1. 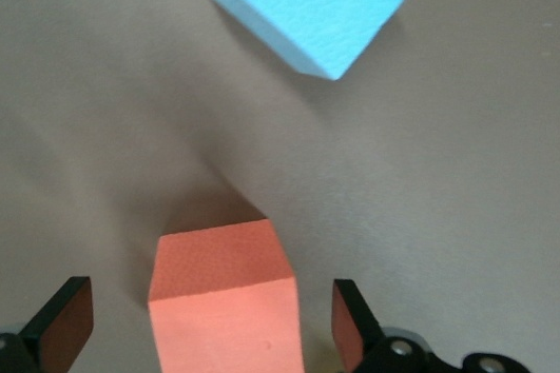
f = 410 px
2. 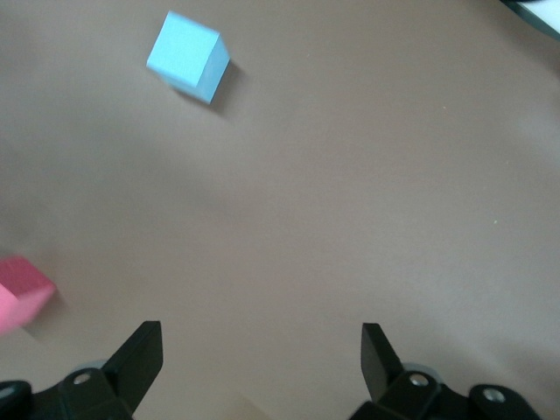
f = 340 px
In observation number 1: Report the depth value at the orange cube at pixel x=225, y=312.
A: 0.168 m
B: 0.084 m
A: 0.168 m
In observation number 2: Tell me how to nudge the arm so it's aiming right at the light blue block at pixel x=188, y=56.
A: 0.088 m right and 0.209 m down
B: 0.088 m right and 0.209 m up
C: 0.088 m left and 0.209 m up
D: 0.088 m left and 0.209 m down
C: 0.088 m left and 0.209 m up
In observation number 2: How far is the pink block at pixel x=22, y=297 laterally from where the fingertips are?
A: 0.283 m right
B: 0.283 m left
B: 0.283 m left
